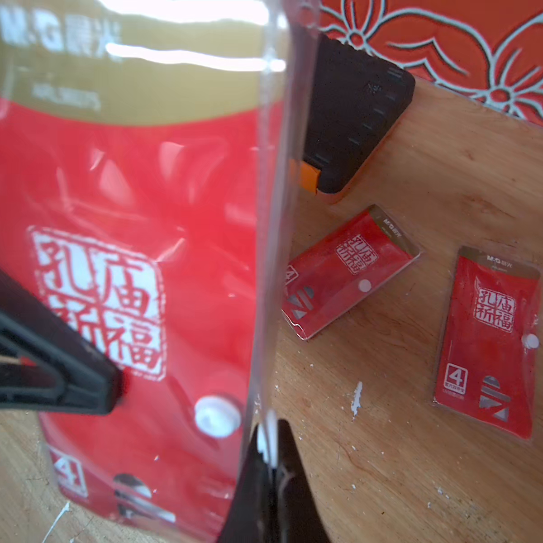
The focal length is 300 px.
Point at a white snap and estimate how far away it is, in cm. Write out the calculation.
Position in the image: (216, 413)
Edges: (194, 417), (241, 417)
Span in the image = 241 − 194 = 47 px
Actual span ≈ 1.5 cm
Distance = focal length × actual span / span in the image = 300 × 1.5 / 47 = 9.6 cm
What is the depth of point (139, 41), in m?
0.06
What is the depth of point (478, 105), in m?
0.43
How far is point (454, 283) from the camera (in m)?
0.33
